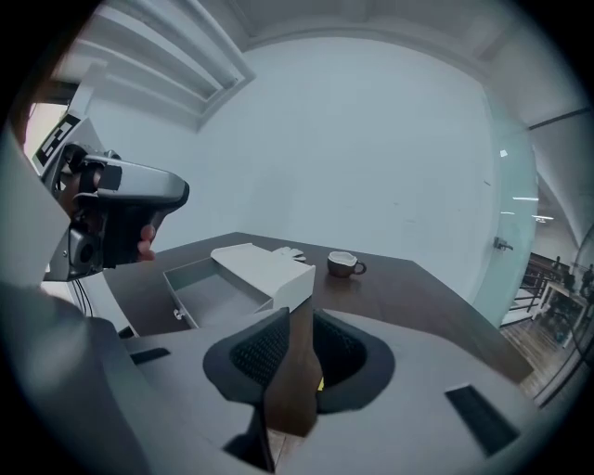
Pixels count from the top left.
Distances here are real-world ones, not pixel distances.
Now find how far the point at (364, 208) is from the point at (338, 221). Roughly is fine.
17cm
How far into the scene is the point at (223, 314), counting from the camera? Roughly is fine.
24cm
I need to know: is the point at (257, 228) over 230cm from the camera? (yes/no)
no
